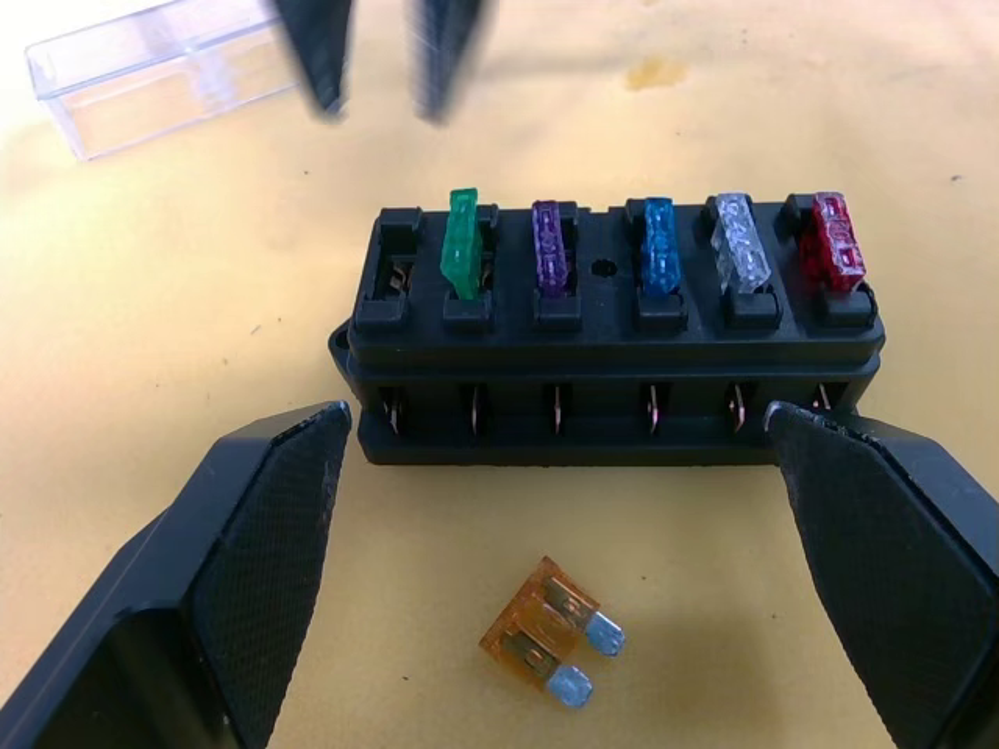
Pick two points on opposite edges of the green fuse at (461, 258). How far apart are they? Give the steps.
Physical span ≈ 2.0 cm
Endpoints: (458, 297), (467, 189)
Apparent span = √((467 - 458)² + (297 - 189)²) = 108 px
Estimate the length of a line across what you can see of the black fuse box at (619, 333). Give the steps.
Physical span ≈ 10.5 cm
Endpoints: (329, 342), (882, 326)
Apparent span = √((882 - 329)² + (342 - 326)²) = 553 px
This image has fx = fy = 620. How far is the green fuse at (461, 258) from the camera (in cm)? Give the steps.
Distance from the camera = focal length · physical span / apparent span = 620 · 2.0 / 108 = 11.5 cm
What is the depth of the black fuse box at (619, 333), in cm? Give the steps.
Distance from the camera = focal length · physical span / apparent span = 620 · 10.5 / 553 = 11.8 cm
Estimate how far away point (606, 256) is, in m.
0.12
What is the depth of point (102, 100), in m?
0.21
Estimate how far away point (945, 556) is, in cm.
6.1
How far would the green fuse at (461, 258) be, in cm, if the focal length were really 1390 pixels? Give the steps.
Distance from the camera = focal length · physical span / apparent span = 1390 · 2.0 / 108 = 25.7 cm
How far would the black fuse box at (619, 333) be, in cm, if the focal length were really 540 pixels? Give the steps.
Distance from the camera = focal length · physical span / apparent span = 540 · 10.5 / 553 = 10.3 cm
